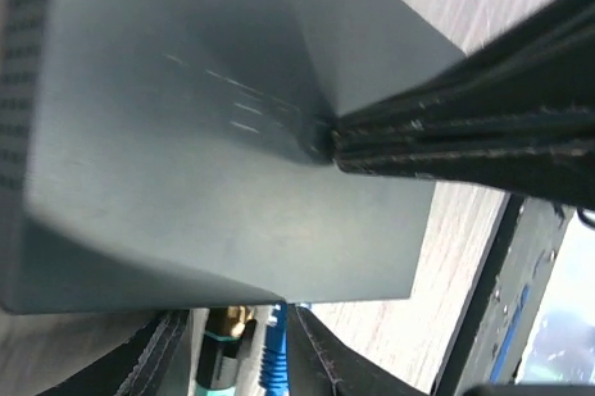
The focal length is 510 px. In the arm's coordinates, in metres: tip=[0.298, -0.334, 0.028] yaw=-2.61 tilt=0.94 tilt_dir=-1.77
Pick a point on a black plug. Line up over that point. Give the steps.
Black plug: at (222, 358)
Going straight down, the gripper lands at: (236, 313)
Offset right in the image ≈ -0.005 m
Offset up in the image ≈ -0.013 m
Image right, in the arm's axes = (cos(yaw), sin(yaw)) = (cos(-2.61), sin(-2.61)) = (-0.862, -0.507)
Image up, in the arm's axes = (-sin(yaw), cos(yaw)) = (0.507, -0.862)
Move = offset right × image right + offset up × image up = -0.005 × (-0.862, -0.507) + (-0.013) × (0.507, -0.862) = (-0.002, 0.014) m
New position = tip + move = (0.298, -0.334) + (-0.002, 0.014) = (0.296, -0.320) m
Distance to move = √((-0.002)² + 0.014²) = 0.014 m
Already lined up (within 0.02 m)? 0.014 < 0.02, so yes
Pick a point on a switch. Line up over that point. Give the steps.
Switch: at (182, 133)
Going straight down, the gripper lands at: (236, 313)
Offset right in the image ≈ -0.027 m
Offset up in the image ≈ 0.052 m
Image right, in the arm's axes = (cos(yaw), sin(yaw)) = (cos(-2.61), sin(-2.61)) = (-0.862, -0.507)
Image up, in the arm's axes = (-sin(yaw), cos(yaw)) = (0.507, -0.862)
Move = offset right × image right + offset up × image up = -0.027 × (-0.862, -0.507) + 0.052 × (0.507, -0.862) = (0.050, -0.031) m
New position = tip + move = (0.298, -0.334) + (0.050, -0.031) = (0.348, -0.365) m
Distance to move = √(0.050² + (-0.031)²) = 0.059 m
Already lined up (within 0.02 m)? 0.059 ≥ 0.02, so no
